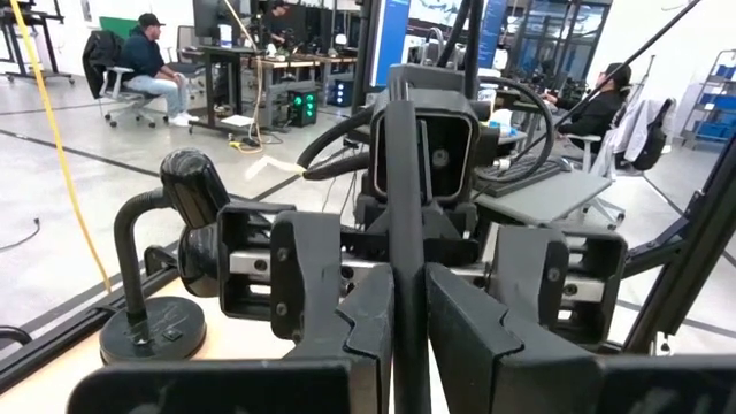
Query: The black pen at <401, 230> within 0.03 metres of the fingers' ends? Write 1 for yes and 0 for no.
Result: 1
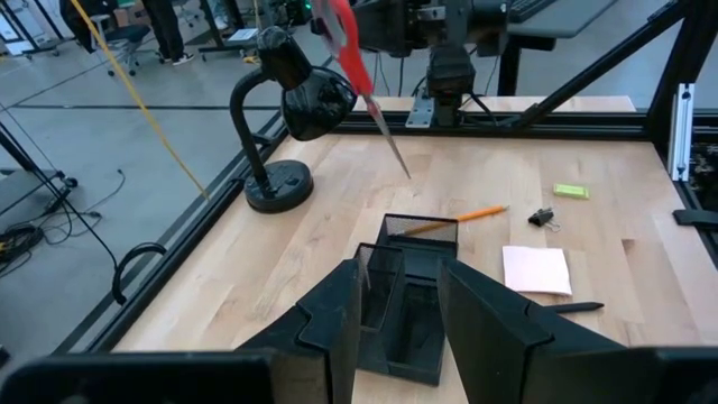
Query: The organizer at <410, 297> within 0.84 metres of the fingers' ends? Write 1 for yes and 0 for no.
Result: 1
